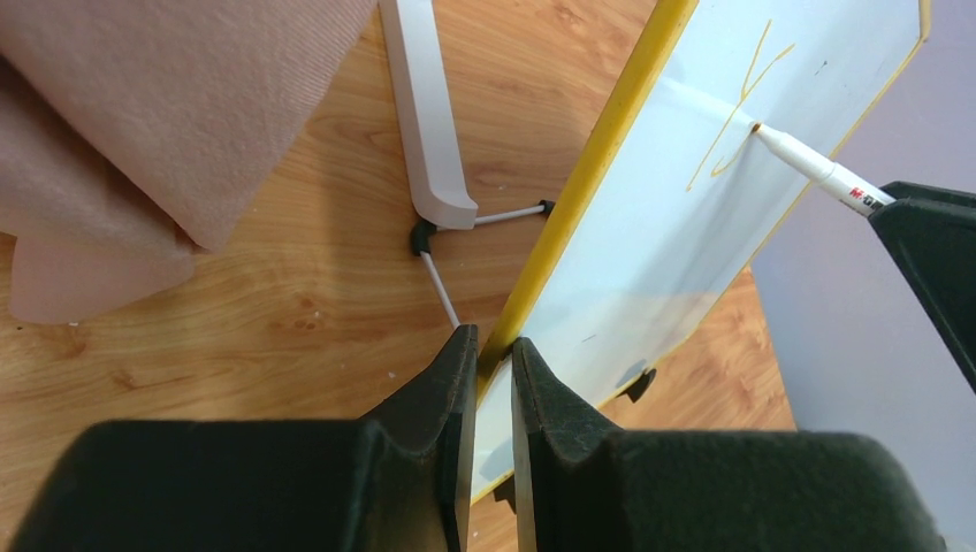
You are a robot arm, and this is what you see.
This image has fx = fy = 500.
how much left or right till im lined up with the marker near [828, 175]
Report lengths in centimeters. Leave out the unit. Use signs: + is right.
+11.6
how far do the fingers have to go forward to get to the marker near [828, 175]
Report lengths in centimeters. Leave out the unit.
6.0
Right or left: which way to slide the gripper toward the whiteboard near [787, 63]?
right
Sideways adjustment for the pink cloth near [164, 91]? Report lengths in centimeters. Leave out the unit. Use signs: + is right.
-2.5
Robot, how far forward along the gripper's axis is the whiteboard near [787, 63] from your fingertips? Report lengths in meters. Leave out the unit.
0.072
